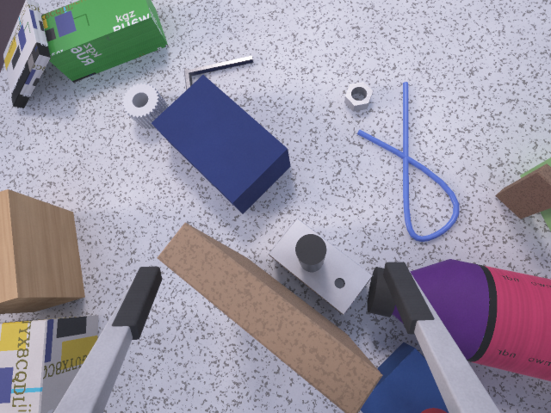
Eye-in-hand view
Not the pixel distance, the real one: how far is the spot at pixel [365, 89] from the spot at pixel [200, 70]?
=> 143 millimetres.
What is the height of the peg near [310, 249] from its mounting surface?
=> 57 millimetres.
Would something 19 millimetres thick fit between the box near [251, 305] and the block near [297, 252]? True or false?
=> False.
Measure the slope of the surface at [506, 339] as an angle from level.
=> 24°.
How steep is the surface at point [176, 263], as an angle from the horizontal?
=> 1°.
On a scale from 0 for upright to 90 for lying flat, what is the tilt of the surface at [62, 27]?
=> 90°.
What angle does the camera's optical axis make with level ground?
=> 75°.
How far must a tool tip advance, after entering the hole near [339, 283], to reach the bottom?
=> 12 millimetres.
